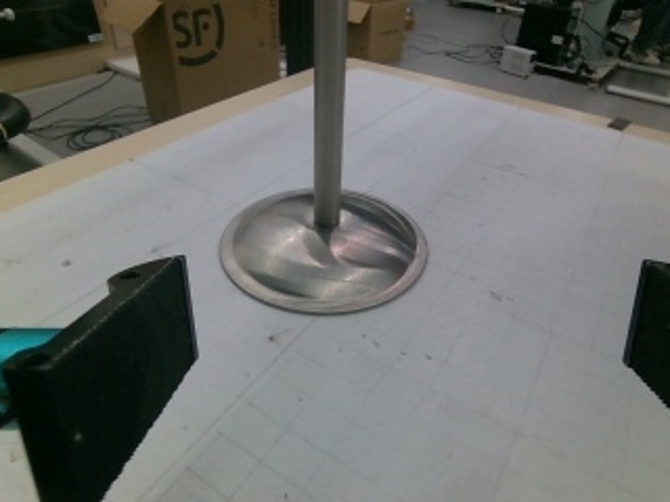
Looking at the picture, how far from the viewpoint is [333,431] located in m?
0.218

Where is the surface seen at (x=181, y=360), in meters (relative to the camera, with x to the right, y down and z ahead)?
(-0.028, 0.020, 0.085)

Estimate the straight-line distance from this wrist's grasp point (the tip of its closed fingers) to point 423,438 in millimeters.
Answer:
135

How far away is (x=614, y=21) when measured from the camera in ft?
10.254

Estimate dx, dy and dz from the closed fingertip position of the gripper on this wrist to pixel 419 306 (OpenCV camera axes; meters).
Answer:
(0.037, 0.028, 0.174)

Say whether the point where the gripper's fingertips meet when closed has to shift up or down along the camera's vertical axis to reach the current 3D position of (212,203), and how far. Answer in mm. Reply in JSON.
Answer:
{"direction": "up", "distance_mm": 46}

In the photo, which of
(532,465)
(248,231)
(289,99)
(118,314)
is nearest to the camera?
(118,314)

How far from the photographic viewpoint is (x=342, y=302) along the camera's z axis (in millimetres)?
285

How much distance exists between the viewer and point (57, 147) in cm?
178.1

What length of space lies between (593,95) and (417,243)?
119.86 inches

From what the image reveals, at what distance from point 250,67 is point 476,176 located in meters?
1.655

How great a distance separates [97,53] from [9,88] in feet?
1.484

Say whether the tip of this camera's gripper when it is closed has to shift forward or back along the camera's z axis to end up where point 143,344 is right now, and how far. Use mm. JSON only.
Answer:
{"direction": "back", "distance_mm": 40}

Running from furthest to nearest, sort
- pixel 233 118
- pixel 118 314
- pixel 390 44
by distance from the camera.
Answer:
pixel 390 44, pixel 233 118, pixel 118 314

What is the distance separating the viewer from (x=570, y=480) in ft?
0.655

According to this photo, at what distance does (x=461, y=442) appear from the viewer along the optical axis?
21.4cm

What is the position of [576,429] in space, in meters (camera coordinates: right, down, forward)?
(0.122, 0.090, 0.220)

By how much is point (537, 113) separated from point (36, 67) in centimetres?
246.7

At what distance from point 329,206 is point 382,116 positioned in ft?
0.877

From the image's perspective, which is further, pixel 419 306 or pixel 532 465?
pixel 419 306

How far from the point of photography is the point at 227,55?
5.809ft

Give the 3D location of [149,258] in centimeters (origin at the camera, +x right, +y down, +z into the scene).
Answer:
(-12.5, 0.5, 31.8)

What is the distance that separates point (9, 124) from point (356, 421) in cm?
109.7

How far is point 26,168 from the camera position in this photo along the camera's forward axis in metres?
1.553

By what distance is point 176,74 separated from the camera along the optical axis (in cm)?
166.7

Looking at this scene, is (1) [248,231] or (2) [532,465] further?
(1) [248,231]
